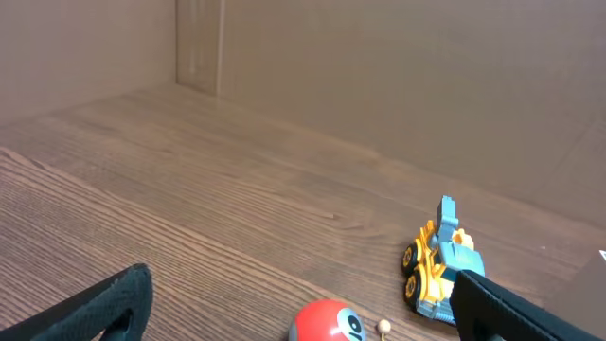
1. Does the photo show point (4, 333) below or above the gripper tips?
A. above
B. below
B.
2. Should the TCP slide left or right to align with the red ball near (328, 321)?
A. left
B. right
B.
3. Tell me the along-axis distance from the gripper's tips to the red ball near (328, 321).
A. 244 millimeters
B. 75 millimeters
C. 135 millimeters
B.
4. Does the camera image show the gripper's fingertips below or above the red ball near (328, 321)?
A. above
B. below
A.
